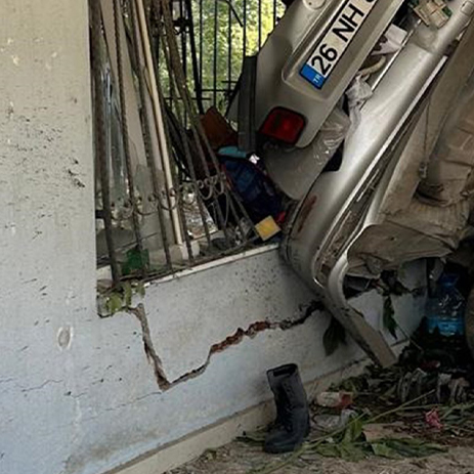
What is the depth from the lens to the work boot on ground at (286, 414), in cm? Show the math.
Edge pixels: (290, 363), (286, 452)
True size across the line of sight ≈ 38.0 cm
Size in the image = √((290 - 286)² + (452 - 363)²) = 89 px
Focal length ≈ 1250 px
Depth = focal length × true size / size in the image = 1250 × 38.0 / 89 = 533.7 cm
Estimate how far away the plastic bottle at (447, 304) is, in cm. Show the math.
Edge pixels: (446, 271), (443, 337)
True size across the line of sight ≈ 34.6 cm
Size in the image = √((446 - 443)² + (337 - 271)²) = 66 px
Depth = focal length × true size / size in the image = 1250 × 34.6 / 66 = 655.3 cm
